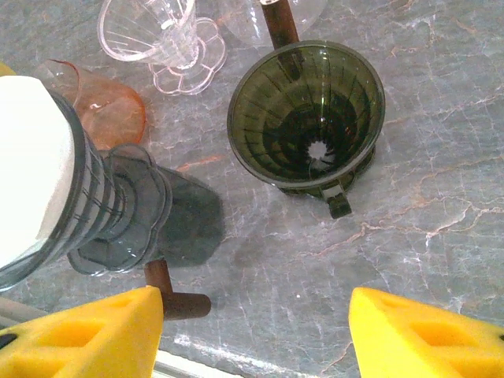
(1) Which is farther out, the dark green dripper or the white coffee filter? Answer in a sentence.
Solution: The dark green dripper sits farther back.
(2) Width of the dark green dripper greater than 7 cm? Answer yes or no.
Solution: yes
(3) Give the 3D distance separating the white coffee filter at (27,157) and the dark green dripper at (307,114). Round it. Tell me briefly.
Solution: Around 20 cm.
